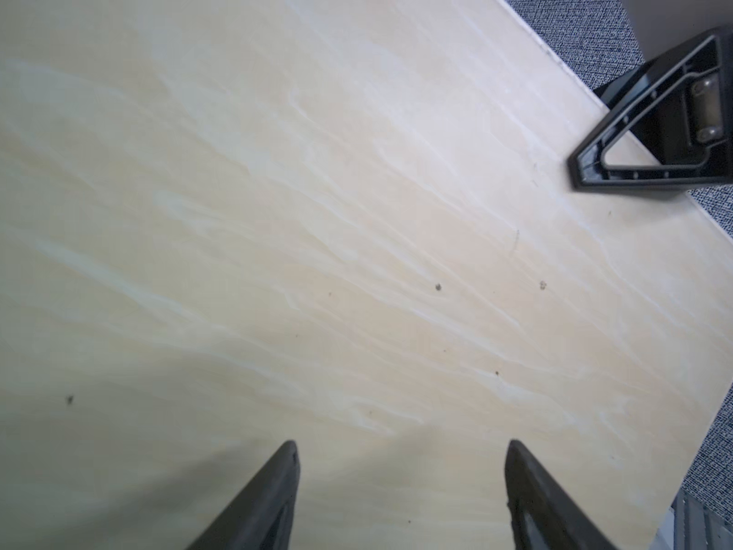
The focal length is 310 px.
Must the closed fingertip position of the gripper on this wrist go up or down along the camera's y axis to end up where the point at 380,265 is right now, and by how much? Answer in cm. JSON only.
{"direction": "up", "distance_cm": 5.6}

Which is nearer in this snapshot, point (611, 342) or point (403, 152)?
point (403, 152)

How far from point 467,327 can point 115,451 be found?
0.465 ft

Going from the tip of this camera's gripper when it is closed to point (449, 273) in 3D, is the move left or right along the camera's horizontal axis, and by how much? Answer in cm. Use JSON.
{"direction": "right", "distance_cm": 2.8}

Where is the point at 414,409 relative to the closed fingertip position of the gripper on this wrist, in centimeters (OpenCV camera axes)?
(1.3, 0.5, 4.2)

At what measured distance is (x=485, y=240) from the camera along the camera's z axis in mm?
138

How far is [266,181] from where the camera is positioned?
0.121m

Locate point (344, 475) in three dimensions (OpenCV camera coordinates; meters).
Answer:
(-0.009, 0.081, 0.132)

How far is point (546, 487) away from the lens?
7.0cm

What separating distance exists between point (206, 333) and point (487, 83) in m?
0.150

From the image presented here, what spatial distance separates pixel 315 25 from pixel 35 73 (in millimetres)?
89

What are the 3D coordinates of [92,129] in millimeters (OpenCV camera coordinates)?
(-88, -44, 111)

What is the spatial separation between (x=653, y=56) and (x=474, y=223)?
132mm

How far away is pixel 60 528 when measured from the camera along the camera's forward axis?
11.6cm

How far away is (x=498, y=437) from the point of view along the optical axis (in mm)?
145

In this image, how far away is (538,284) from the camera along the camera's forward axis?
14.4cm

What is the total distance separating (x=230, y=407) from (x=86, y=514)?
0.056 metres

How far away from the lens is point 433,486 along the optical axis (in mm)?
140

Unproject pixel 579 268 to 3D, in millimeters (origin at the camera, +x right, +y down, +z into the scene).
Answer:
(110, -3, 147)

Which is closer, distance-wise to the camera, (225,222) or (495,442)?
(225,222)

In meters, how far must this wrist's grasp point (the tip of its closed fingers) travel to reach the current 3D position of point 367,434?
0.042

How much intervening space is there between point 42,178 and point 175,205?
0.119ft

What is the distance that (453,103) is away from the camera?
5.15 inches

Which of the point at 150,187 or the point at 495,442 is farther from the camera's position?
the point at 495,442

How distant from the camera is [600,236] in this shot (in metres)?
0.148
